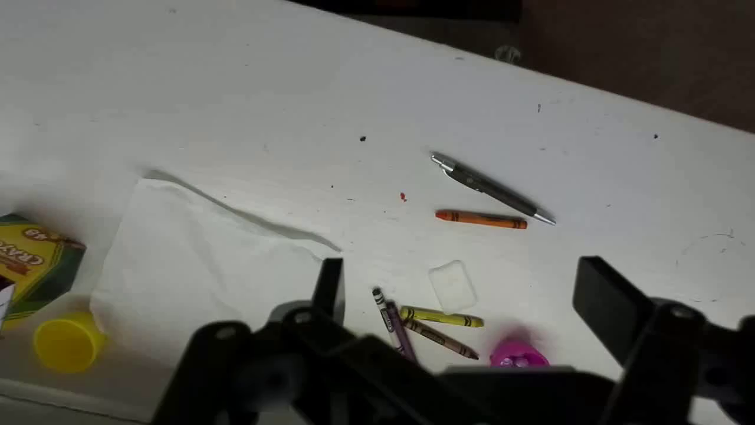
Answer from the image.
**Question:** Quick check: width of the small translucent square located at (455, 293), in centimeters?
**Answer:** 3.6 centimeters

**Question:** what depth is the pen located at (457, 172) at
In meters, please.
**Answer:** 0.401 meters

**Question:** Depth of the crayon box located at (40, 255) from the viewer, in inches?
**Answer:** 15.2 inches

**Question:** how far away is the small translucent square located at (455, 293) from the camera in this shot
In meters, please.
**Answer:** 0.445 meters

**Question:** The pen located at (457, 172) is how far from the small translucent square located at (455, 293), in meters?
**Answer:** 0.128 meters

